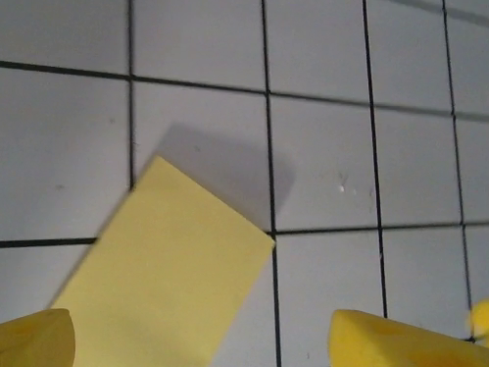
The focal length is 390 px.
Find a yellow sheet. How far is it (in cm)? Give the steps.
Position in the image: (155, 294)
Endpoints: (80, 266), (212, 357)
Apparent size = √((212 - 80)² + (357 - 266)²) = 160 px
Real size ≈ 10.1 cm
Distance from the camera = focal length · real size / apparent size = 390 · 10.1 / 160 = 24.6 cm
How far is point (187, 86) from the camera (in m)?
0.257
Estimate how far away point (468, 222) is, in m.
0.348
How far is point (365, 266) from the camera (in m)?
0.298
